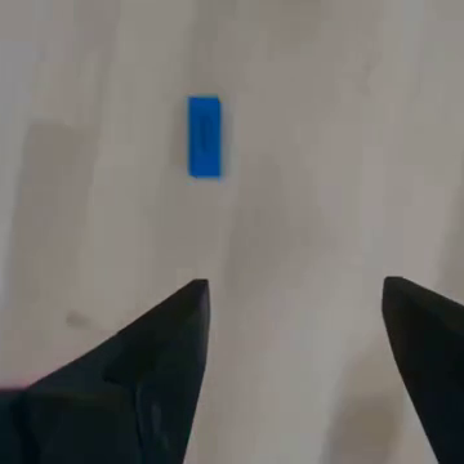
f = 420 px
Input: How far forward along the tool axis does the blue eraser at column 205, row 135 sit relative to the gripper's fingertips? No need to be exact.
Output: 17 cm forward.
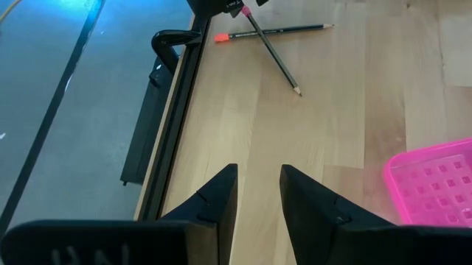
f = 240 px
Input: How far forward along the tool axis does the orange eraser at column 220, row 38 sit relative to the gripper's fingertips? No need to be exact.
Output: 31 cm forward.
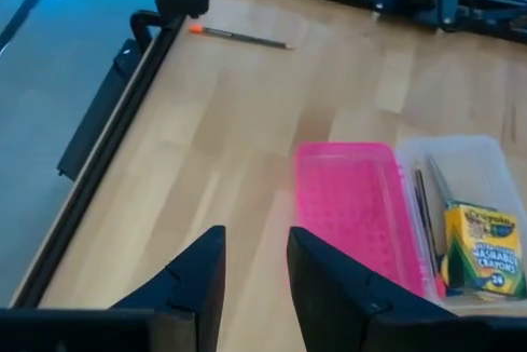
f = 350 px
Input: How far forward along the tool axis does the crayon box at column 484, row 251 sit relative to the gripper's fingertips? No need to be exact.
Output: 25 cm forward.
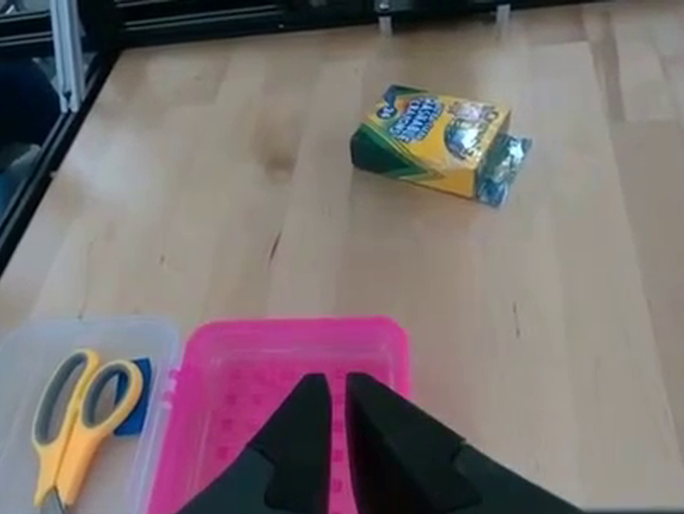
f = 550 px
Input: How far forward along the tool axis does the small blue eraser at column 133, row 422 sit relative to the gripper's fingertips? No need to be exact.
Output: 20 cm forward.
